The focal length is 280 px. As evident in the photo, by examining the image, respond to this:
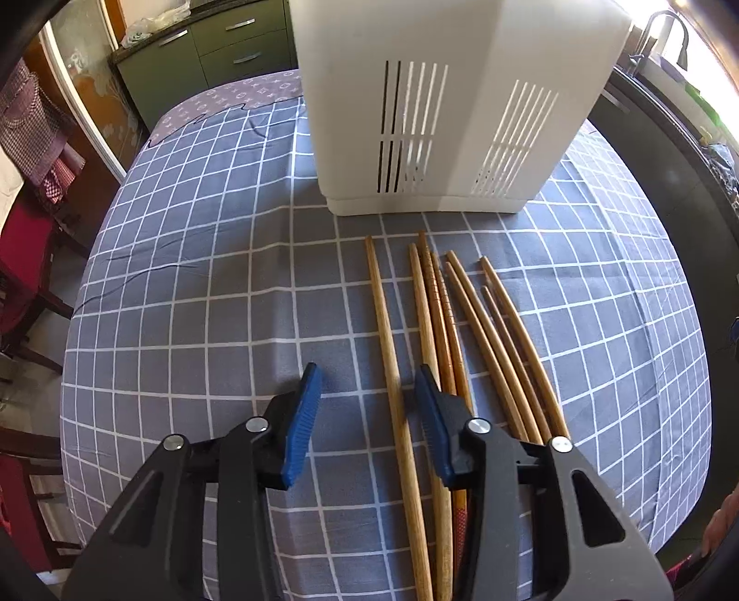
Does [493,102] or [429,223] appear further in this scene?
[429,223]

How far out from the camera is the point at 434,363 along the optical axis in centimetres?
12.6

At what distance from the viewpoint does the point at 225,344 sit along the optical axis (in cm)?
13.2

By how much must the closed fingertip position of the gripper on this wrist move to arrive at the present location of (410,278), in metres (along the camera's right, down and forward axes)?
(0.023, -0.048, 0.016)

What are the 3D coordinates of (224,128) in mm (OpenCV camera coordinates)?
(-135, -165, 207)

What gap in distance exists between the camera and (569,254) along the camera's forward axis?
157 mm

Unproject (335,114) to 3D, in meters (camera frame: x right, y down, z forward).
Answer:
(-0.013, -0.075, 0.095)

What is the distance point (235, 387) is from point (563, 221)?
0.778ft

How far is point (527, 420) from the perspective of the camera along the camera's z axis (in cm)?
11.5

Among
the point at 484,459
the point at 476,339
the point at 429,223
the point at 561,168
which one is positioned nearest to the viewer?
the point at 484,459

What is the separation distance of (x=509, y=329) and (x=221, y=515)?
5.73 inches

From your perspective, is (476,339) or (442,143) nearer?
(442,143)

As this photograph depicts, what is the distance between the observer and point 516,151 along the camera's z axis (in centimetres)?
11.3

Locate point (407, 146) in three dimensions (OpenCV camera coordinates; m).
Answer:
(0.018, -0.070, 0.113)

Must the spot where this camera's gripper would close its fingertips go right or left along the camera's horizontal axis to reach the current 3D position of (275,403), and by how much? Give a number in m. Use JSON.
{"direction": "left", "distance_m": 0.032}

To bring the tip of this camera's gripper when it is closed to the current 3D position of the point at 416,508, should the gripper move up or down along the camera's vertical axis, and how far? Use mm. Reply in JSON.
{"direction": "down", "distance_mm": 57}

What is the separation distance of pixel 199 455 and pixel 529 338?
6.15 inches

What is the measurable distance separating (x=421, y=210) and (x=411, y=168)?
0.036 meters

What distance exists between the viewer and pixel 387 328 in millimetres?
135

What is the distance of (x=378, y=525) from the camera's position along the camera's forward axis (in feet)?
0.330

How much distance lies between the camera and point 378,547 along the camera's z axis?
9.6cm

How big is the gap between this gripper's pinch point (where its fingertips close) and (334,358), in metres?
0.017

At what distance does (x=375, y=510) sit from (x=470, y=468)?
6.7 cm

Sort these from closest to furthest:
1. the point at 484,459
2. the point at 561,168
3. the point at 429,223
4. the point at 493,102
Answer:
the point at 484,459, the point at 493,102, the point at 429,223, the point at 561,168

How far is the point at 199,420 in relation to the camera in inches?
4.58

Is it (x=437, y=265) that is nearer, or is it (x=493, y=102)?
(x=493, y=102)

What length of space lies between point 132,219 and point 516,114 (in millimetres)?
270
